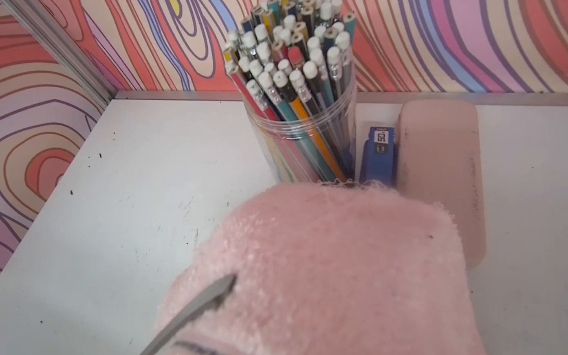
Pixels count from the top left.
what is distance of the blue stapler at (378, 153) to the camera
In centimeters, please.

Approximately 28.4 cm.

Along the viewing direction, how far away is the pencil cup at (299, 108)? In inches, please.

It's about 7.0 in away.

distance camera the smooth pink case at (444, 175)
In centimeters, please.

About 27.4 cm from the camera.

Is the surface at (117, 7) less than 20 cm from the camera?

no

